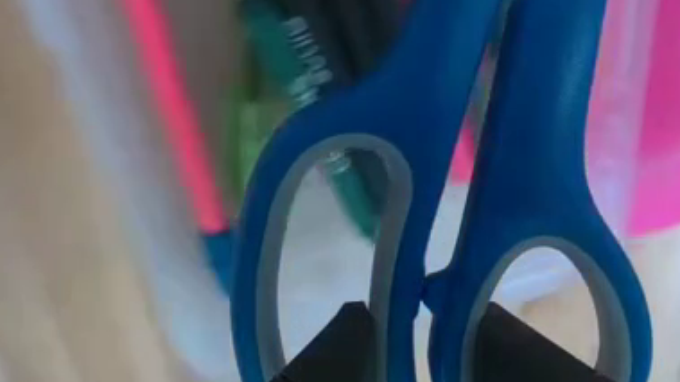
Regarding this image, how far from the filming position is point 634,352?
95 millimetres

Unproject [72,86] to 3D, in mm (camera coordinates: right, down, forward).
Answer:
(-65, -25, 146)

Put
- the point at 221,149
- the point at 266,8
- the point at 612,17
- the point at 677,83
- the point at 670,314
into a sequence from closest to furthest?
1. the point at 266,8
2. the point at 221,149
3. the point at 612,17
4. the point at 677,83
5. the point at 670,314

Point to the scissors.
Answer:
[440, 187]

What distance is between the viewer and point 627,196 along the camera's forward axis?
0.200 meters

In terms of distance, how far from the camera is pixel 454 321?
0.093m

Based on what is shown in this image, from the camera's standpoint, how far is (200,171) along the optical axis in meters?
0.158

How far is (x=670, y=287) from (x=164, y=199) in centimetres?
22.5

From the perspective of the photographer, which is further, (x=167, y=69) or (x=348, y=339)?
(x=167, y=69)

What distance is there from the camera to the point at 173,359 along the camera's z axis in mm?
188

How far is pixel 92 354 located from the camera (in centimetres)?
17.8

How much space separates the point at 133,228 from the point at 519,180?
0.377 feet

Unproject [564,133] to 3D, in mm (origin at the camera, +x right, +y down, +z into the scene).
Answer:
(34, -9, 87)

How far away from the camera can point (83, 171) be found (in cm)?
15.5

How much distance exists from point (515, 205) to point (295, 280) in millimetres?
104

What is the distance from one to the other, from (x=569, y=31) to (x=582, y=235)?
1.26 inches

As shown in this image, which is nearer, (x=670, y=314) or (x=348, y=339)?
(x=348, y=339)

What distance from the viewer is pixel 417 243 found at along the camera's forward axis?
0.093 meters
